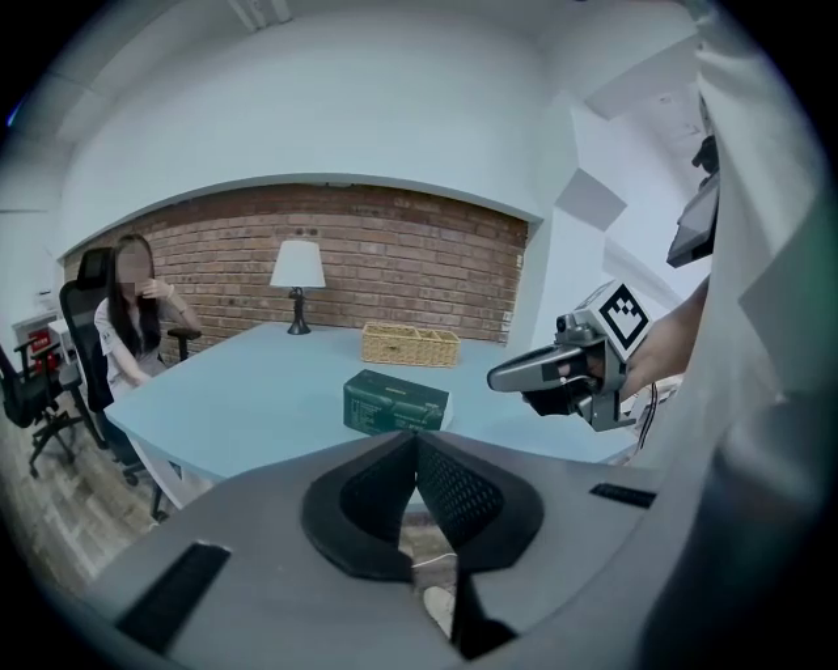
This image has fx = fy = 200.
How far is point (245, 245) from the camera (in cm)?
74.1
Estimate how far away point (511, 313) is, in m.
1.026
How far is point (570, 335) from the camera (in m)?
0.195
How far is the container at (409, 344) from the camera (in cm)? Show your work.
Actual span ~ 29.8 cm
Edges: (362, 341), (460, 349)
Span in pixels = sqrt((460 - 362)**2 + (349 - 341)**2) = 98 px
Depth = focal length * actual span / span in pixels = 200 * 29.8 / 98 = 60.8 cm
